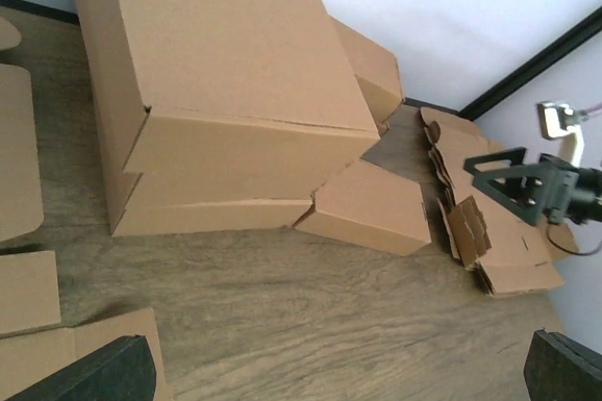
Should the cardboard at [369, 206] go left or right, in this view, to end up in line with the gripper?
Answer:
left
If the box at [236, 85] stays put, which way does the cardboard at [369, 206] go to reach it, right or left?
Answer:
left
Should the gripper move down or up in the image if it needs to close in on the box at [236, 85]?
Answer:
up
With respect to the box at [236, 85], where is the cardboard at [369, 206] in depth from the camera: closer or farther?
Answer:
farther
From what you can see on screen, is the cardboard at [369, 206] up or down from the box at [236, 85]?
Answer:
down
